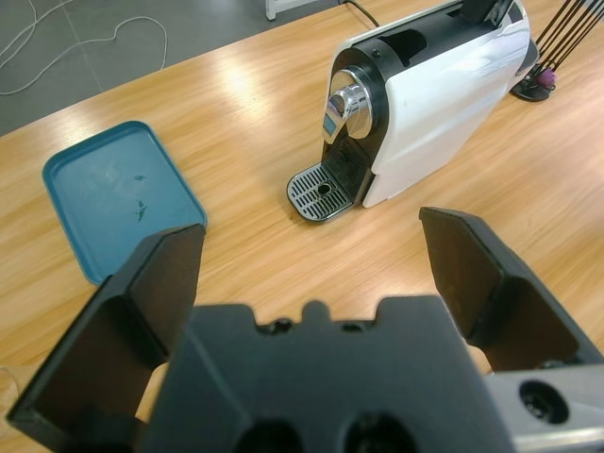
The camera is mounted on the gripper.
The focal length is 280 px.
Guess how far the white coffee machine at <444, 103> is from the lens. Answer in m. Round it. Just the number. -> 0.27
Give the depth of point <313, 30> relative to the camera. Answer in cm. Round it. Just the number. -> 55
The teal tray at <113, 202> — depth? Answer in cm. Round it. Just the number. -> 41
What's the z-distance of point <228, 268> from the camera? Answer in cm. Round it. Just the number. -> 39
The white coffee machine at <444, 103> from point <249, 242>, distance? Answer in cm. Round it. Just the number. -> 29
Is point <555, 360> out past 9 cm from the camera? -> No.
